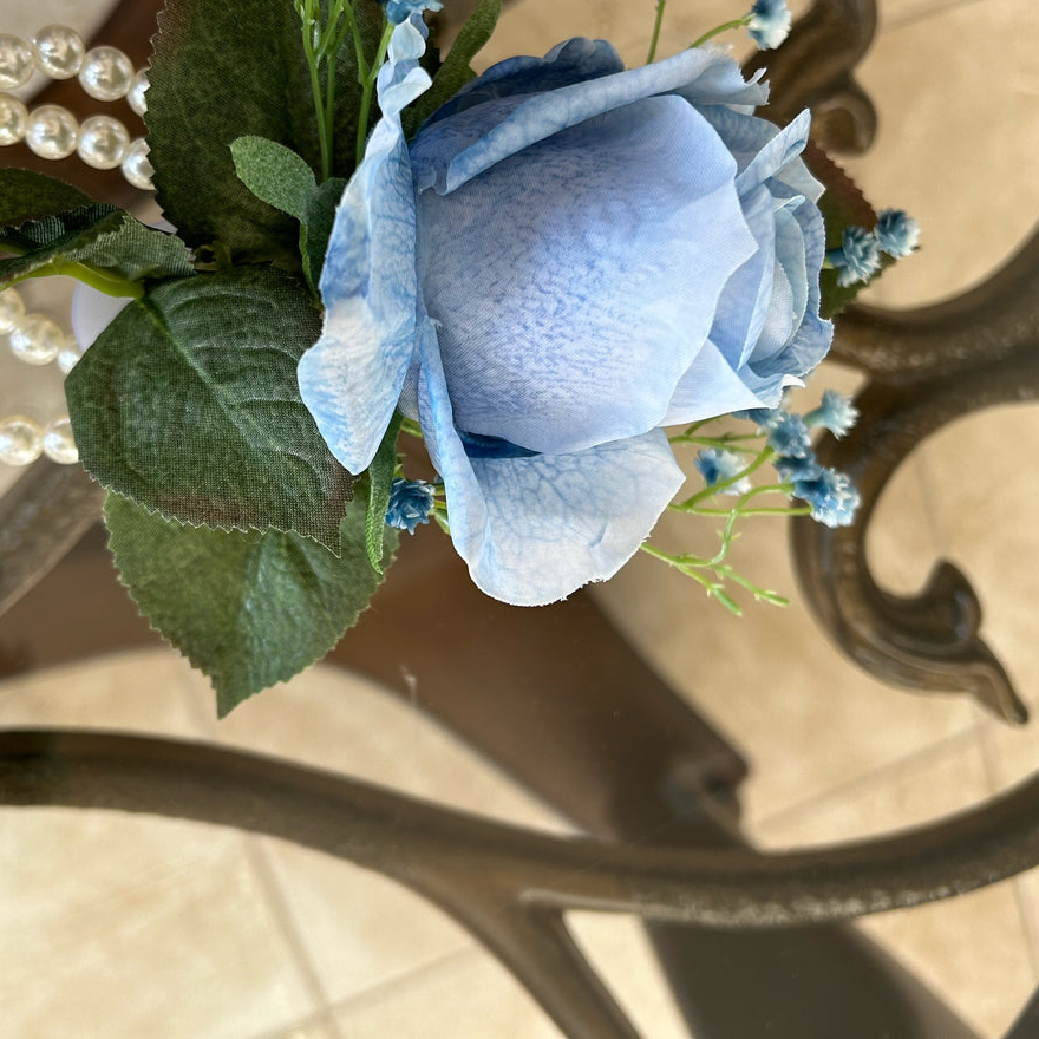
Q: Quick one: is the light blue silk rose at 566,295 under 3.7 centimeters wide?
1: No
2: Yes
A: 1
